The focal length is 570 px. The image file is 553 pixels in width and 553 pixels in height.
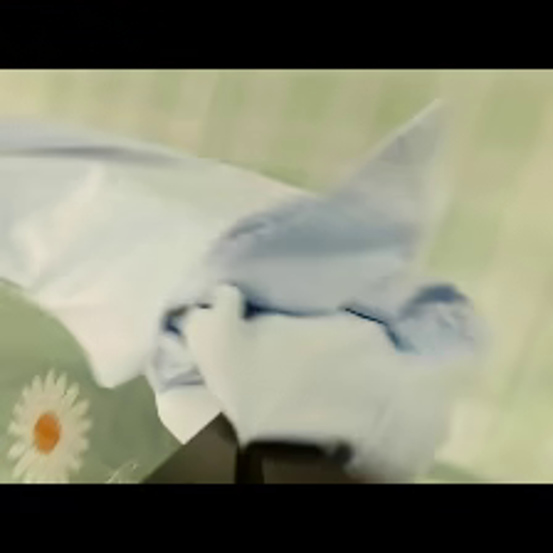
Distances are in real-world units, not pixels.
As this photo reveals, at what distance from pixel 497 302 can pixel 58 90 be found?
47.9 centimetres

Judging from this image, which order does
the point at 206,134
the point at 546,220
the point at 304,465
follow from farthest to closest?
the point at 206,134
the point at 546,220
the point at 304,465

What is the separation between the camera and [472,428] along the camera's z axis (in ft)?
1.230

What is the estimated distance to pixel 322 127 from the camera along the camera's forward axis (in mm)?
435

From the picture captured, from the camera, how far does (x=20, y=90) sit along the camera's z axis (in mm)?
621

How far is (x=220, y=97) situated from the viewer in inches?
19.38

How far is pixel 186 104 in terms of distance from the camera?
51.5 centimetres

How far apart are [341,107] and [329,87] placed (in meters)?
0.020

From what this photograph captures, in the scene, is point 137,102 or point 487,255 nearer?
point 487,255

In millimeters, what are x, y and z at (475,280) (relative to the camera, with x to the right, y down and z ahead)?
(156, -18, 377)

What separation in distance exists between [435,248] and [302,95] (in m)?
0.162

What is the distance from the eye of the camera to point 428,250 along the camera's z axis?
391 millimetres

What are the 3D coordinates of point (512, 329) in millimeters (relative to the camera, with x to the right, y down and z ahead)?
(175, 14, 365)

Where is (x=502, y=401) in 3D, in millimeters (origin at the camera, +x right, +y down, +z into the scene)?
(170, 61, 367)

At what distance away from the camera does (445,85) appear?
0.383 metres

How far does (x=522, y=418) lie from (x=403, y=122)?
216 mm

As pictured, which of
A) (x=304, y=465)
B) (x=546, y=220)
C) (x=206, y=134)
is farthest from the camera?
(x=206, y=134)

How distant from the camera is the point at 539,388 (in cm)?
35.8

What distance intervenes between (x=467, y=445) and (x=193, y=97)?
366 millimetres

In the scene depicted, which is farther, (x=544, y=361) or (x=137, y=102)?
(x=137, y=102)

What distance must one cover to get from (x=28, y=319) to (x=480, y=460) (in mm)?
473

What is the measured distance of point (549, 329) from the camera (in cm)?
35.4
